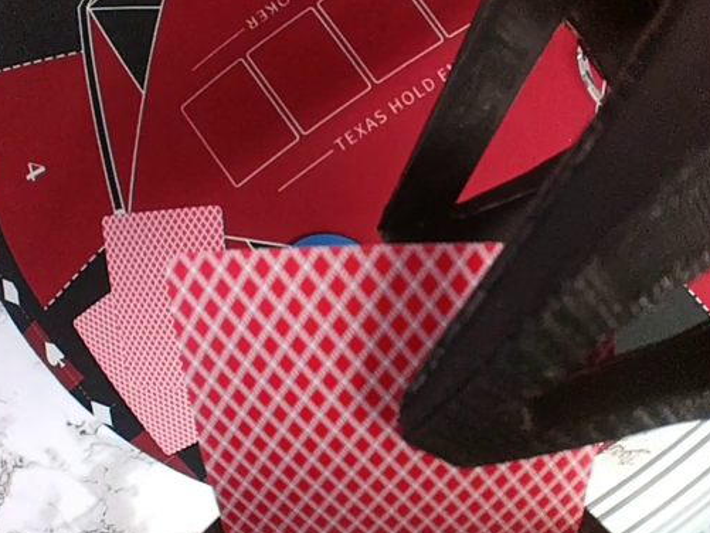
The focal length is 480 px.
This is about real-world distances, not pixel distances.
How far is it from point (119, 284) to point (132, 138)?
0.070m

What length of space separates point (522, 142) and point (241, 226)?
12.8 centimetres

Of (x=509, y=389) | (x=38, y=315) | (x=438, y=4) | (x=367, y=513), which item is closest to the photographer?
(x=509, y=389)

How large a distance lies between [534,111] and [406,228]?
0.430ft

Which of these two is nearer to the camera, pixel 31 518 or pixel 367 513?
pixel 367 513

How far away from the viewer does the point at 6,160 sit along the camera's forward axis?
205 mm

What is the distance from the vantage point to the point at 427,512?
0.223 ft

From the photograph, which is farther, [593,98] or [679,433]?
[679,433]

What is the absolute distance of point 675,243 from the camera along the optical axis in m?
0.031

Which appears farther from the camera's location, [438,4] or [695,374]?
[438,4]

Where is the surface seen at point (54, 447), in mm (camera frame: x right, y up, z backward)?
(-189, -109, -244)

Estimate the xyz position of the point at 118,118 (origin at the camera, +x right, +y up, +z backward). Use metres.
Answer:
(-0.111, 0.069, -0.199)

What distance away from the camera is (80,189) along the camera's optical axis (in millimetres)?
207

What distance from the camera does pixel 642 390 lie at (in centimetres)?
5.2

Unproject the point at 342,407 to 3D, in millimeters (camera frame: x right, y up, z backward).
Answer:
(-2, -19, -64)

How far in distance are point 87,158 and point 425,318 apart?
0.683 feet

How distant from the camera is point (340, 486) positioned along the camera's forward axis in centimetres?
6.8

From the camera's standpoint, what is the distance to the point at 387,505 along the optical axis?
68 mm

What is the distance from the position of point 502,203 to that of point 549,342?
5.6 cm

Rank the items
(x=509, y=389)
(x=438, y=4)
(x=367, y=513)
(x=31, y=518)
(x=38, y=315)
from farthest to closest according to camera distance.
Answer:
1. (x=31, y=518)
2. (x=38, y=315)
3. (x=438, y=4)
4. (x=367, y=513)
5. (x=509, y=389)

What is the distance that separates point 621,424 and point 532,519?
0.027m

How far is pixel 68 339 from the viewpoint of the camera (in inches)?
8.83

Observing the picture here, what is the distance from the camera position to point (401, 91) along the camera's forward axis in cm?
19.2
